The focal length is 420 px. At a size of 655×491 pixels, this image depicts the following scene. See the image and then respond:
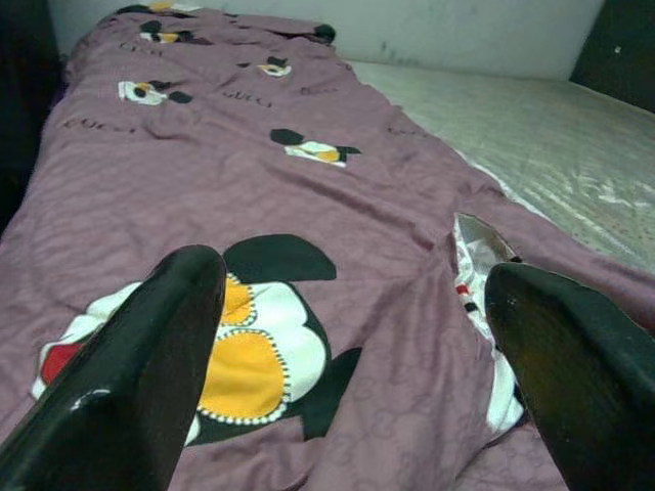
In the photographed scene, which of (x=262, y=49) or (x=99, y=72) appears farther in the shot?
(x=262, y=49)

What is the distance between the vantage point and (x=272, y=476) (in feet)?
0.71

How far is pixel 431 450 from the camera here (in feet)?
0.68

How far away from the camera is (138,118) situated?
66.1cm

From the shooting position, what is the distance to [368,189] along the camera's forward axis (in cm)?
55.3

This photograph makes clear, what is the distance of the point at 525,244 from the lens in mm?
354

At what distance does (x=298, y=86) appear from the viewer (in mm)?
919

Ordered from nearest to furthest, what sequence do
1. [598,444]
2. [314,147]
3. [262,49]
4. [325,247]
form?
1. [598,444]
2. [325,247]
3. [314,147]
4. [262,49]

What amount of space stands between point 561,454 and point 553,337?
20 millimetres

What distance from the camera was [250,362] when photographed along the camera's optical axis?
0.29 meters

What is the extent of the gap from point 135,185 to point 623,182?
872mm

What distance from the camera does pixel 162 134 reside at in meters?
0.61

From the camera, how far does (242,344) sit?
30.8 centimetres

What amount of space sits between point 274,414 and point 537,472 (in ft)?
0.56

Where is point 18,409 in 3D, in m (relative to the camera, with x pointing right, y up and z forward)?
(-0.191, -0.101, 0.256)

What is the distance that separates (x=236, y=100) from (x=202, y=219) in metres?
0.41

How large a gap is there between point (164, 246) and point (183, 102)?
1.418ft

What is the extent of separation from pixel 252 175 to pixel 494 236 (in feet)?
1.02

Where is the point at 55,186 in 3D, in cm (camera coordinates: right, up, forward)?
(-30.6, 6.5, 46.4)

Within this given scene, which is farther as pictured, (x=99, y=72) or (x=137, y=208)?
(x=99, y=72)

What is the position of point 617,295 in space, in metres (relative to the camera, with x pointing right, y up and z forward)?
(0.234, -0.041, 0.337)

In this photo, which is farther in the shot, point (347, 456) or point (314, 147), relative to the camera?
point (314, 147)

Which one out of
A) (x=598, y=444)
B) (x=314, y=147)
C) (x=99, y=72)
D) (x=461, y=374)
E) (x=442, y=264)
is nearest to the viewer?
(x=598, y=444)
